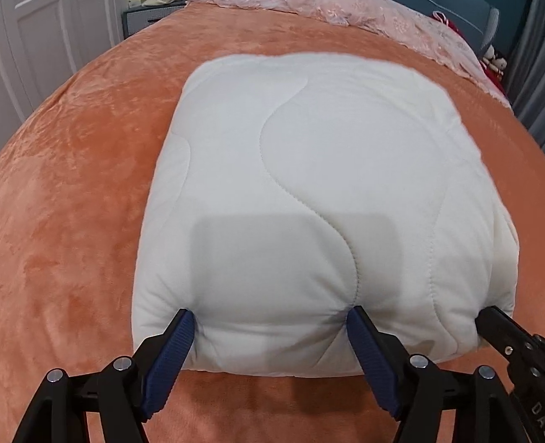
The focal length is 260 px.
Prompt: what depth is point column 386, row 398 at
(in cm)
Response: It's about 6.1 cm away.

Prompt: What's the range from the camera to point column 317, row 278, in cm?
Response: Around 10.5 cm.

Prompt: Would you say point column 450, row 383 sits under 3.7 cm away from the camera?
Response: no

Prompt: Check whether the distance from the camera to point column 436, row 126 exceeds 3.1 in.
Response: yes

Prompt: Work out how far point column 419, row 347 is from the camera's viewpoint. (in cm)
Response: Close to 11.1 cm.

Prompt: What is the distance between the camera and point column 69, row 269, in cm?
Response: I'd say 16.2 cm.

